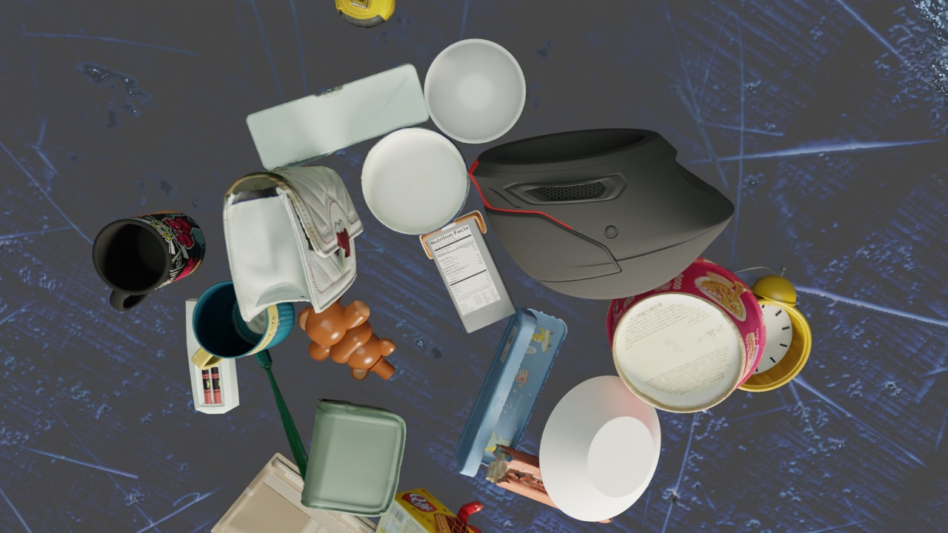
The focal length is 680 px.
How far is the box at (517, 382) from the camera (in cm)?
80.4
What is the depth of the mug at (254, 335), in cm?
76.7
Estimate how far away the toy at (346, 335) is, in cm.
80.7
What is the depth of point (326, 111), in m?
0.729
